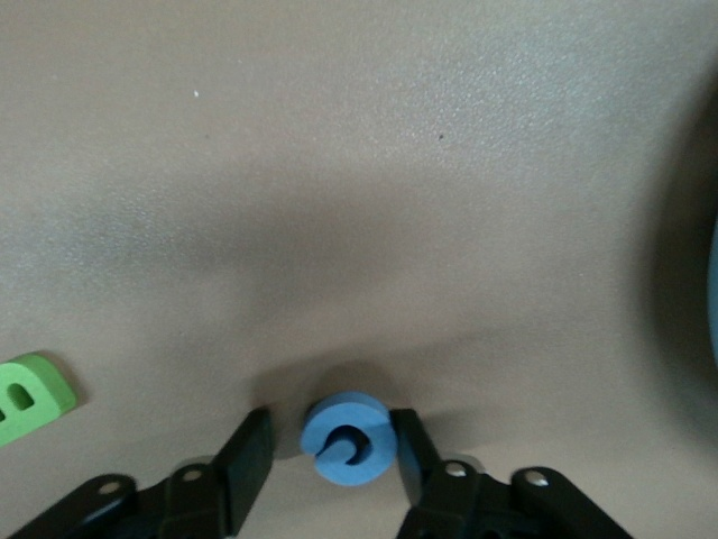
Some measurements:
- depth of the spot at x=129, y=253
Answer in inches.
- 5.4 in
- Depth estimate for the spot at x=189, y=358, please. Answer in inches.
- 5.7 in
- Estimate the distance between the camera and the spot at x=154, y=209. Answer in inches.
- 5.3 in
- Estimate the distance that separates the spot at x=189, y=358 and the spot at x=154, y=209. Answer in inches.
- 2.0 in
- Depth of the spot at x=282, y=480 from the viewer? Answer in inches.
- 6.1 in
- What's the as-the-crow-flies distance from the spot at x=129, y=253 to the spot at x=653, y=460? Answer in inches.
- 7.5 in
